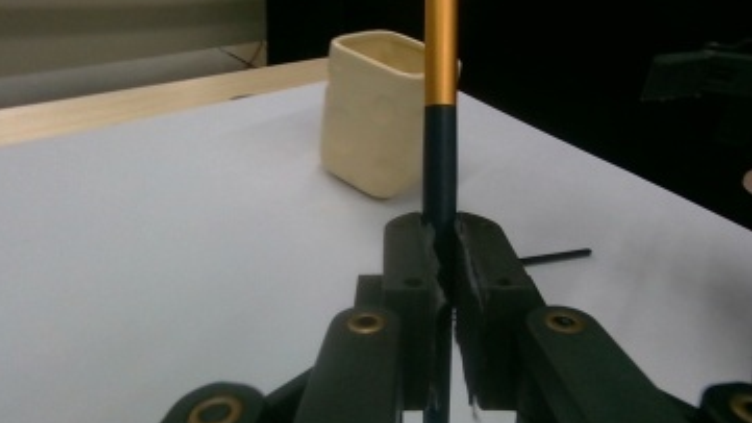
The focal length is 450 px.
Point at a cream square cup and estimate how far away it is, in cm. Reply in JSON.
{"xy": [371, 115], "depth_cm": 33.0}
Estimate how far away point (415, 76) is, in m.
0.31
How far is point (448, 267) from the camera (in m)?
0.09
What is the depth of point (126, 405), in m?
0.21
